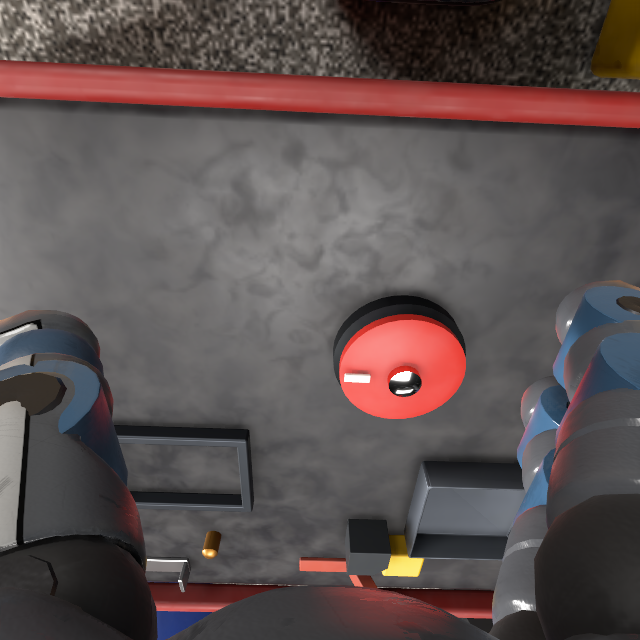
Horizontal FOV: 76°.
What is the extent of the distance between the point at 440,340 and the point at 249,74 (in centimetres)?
23.5

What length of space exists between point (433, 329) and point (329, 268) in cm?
9.9

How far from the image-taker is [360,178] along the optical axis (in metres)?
0.302

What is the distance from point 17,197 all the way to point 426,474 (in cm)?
45.8

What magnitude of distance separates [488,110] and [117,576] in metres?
0.289

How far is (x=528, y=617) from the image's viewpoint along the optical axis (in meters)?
0.065

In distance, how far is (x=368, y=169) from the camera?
29.9 cm

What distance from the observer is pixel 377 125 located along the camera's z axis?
0.284 metres

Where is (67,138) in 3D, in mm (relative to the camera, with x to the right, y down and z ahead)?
(-179, -129, 289)

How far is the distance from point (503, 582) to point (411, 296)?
0.290 m

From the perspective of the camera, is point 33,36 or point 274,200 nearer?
point 274,200

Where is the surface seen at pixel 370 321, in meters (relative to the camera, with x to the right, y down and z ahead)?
(0.043, 0.001, 0.345)

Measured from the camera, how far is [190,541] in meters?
0.549

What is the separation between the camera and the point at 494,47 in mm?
950

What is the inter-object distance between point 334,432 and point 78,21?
109.4 centimetres

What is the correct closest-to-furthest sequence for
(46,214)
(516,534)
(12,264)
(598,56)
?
(516,534) < (46,214) < (12,264) < (598,56)

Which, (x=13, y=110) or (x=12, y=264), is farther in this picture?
(x=12, y=264)

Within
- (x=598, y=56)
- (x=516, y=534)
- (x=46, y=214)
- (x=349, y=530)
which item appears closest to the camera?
(x=516, y=534)

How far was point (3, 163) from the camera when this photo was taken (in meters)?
0.297

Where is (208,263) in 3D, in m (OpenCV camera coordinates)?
(-0.093, -0.047, 0.338)

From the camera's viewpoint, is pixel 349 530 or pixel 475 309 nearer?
pixel 475 309

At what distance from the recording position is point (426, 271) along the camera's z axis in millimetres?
342

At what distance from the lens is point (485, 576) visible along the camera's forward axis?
1.951 ft
